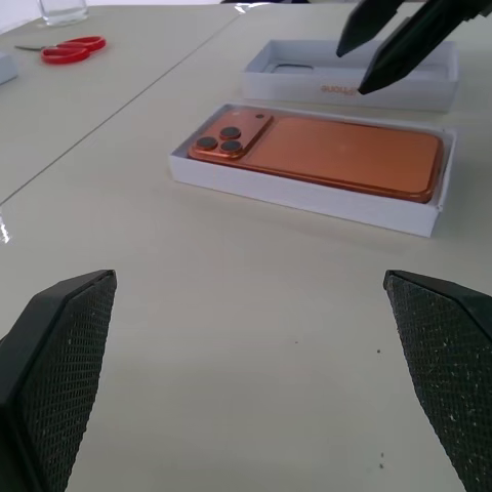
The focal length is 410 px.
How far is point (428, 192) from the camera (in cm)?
21.9
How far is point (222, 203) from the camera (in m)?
0.268
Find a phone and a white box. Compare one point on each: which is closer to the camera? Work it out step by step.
Phone: at (394, 163), depth: about 24.2 cm
White box: at (412, 217), depth: about 21.8 cm
Comparison: 21.8 < 24.2
Answer: white box
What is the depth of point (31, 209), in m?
0.286
